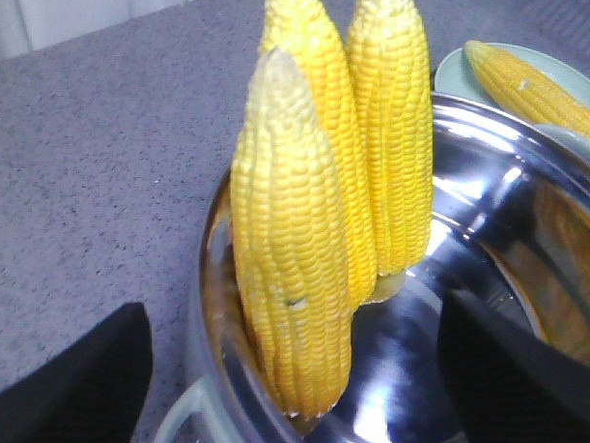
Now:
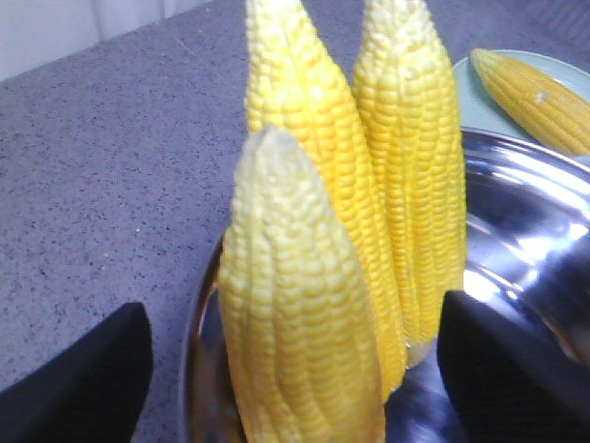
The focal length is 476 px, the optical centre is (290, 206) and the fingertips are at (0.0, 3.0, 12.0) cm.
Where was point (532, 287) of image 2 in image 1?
[479, 228]
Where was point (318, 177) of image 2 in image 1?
[307, 90]
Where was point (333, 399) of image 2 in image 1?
[308, 260]
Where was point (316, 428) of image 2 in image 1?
[294, 283]
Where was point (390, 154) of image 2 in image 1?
[371, 101]
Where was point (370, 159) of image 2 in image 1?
[354, 102]
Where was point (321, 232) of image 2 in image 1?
[307, 129]
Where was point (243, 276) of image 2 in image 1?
[250, 160]
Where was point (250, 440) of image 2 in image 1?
[245, 304]
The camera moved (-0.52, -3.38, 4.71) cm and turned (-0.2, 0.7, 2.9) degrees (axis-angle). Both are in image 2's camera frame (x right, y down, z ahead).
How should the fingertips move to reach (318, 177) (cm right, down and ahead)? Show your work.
In image 1: (307, 90)
Lens distortion: small
Without the rotation = (307, 90) rotated by (0.2, -0.7, -2.9) degrees = (295, 88)
Disparity in y = 88 - 177 = -89 px
Pixels from centre = 88 - 206 = -118 px
Depth = (focal length * move down - pixels from centre * move ahead) / disparity = (476 * (-3.38) - (-118) * 4.71) / (-89) = (-1608.88 - (-555.78)) / (-89) = -1053.1 / (-89) = 11.8 cm
Right of the camera = (x - centre x) * depth / focal length = (318 - 290) * 11.8 / 476 = 0.7 cm
Down from the camera = (y - centre y) * depth / focal length = (177 - 206) * 11.8 / 476 = -0.7 cm
From the fingertips = (right, down, depth) - fingertips = (0.7, -0.7, 11.8) - (0.0, 3.0, 12.0) = (0.7, -3.7, -0.2) cm
Is that point where the fingertips would close? no
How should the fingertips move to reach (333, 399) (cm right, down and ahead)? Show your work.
In image 1: (308, 260)
Lens distortion: small
Without the rotation = (308, 260) rotated by (0.2, -0.7, -2.9) degrees = (305, 257)
Disparity in y = 257 - 399 = -142 px
Pixels from centre = 257 - 206 = 51 px
Depth = (focal length * move down - pixels from centre * move ahead) / disparity = (476 * (-3.38) - 51 * 4.71) / (-142) = (-1608.88 - 240.21) / (-142) = -1849.09 / (-142) = 13.0 cm
Right of the camera = (x - centre x) * depth / focal length = (333 - 290) * 13.0 / 476 = 1.2 cm
Down from the camera = (y - centre y) * depth / focal length = (399 - 206) * 13.0 / 476 = 5.3 cm
From the fingertips = (right, down, depth) - fingertips = (1.2, 5.3, 13.0) - (0.0, 3.0, 12.0) = (1.2, 2.3, 1.0) cm
Is that point where the fingertips would close? no
